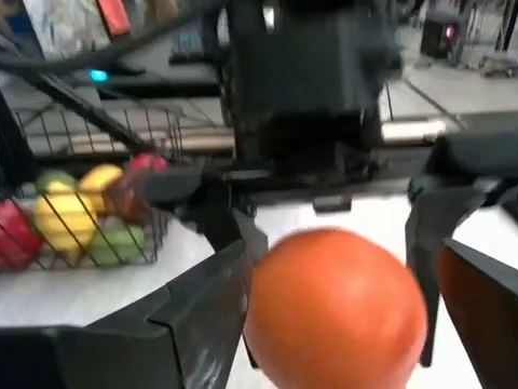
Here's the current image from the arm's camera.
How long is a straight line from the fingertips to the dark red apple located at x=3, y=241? ~41.8 cm
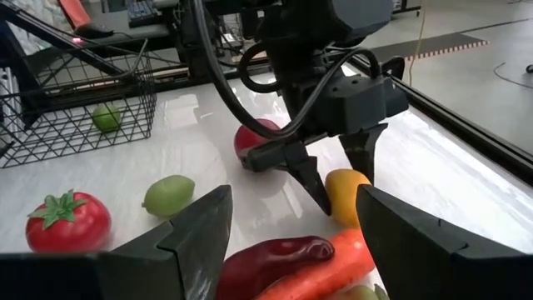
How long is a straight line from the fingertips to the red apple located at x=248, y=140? ~24.8 cm
